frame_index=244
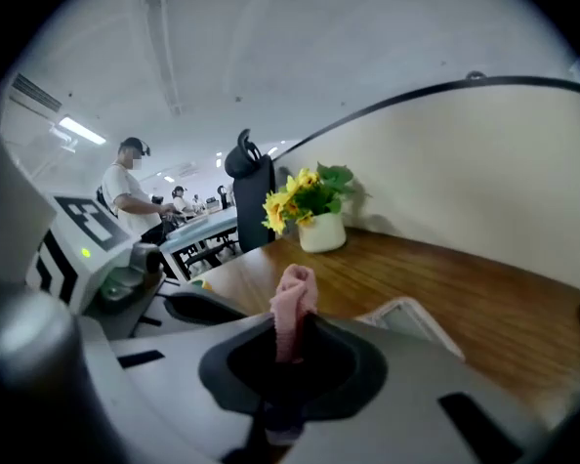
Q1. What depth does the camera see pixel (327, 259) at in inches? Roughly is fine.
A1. 11

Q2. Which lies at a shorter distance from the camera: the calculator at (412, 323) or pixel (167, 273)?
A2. calculator at (412, 323)

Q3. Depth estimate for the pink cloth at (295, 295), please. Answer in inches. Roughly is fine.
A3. 4

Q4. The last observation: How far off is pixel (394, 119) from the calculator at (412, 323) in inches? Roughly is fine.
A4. 12

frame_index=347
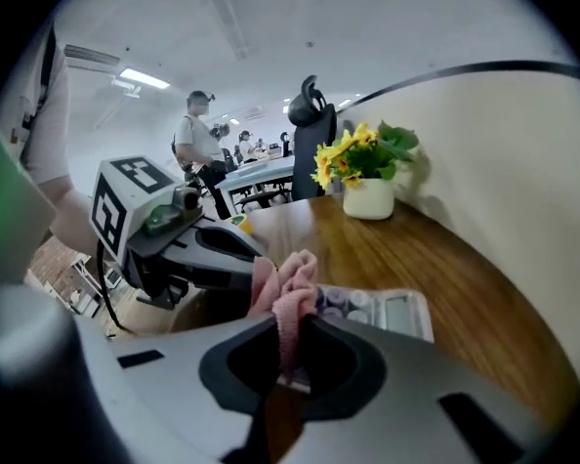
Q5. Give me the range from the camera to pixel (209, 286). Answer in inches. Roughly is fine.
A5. 5

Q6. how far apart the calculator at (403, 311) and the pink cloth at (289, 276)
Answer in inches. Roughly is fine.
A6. 4

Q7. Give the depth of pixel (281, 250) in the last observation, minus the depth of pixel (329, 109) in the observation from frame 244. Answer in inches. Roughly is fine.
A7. -132

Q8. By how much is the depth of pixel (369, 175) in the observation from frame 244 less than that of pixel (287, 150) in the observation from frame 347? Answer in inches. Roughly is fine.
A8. 81

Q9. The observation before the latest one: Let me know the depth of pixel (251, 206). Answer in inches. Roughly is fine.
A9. 26

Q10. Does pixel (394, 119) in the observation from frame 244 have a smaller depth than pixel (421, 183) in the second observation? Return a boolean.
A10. True

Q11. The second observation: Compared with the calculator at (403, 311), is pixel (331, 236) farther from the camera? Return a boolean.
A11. True

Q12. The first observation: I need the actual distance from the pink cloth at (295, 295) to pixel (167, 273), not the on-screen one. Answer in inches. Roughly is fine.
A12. 50

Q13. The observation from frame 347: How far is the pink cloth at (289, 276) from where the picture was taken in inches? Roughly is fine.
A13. 5

